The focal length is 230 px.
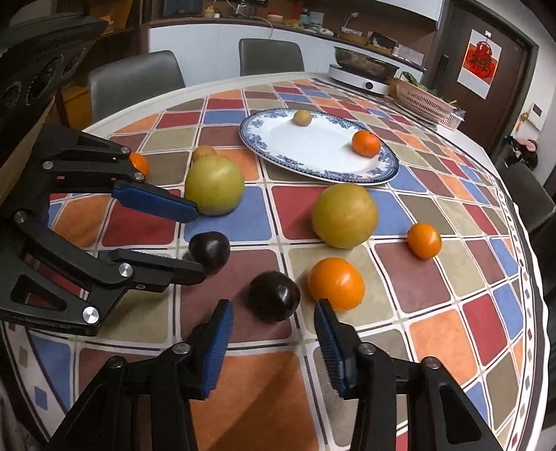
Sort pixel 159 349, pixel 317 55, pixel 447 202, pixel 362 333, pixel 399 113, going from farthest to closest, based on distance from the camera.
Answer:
pixel 317 55 → pixel 399 113 → pixel 447 202 → pixel 362 333 → pixel 159 349

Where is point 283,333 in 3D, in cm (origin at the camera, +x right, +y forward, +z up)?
(0.4, 12.8, -6.4)

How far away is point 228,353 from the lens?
114 mm

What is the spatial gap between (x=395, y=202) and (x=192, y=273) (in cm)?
22.4

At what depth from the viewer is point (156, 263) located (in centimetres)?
10.2

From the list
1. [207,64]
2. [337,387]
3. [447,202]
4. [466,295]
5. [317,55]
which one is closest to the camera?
[337,387]

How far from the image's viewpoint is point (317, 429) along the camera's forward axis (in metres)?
0.088

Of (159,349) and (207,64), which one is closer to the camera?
(159,349)

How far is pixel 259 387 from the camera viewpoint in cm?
10.3

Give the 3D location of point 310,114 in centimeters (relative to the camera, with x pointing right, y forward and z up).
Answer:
(5.0, 32.7, 17.3)

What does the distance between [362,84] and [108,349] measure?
0.894 meters

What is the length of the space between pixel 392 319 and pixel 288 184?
0.155m

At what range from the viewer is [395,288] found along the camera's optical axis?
0.523ft

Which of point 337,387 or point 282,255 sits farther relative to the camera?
point 282,255

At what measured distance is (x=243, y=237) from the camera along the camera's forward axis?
0.570ft

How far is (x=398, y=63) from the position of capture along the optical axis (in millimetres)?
1330

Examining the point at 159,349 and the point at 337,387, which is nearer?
the point at 337,387

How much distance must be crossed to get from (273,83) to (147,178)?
1.625ft

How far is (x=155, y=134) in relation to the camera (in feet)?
0.928

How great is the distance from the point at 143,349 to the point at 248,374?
6.4 centimetres

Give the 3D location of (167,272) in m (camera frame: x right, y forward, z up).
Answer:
(-0.057, 0.107, -0.023)

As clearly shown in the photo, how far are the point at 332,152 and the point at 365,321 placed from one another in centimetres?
21.9

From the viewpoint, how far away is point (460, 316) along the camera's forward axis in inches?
5.73
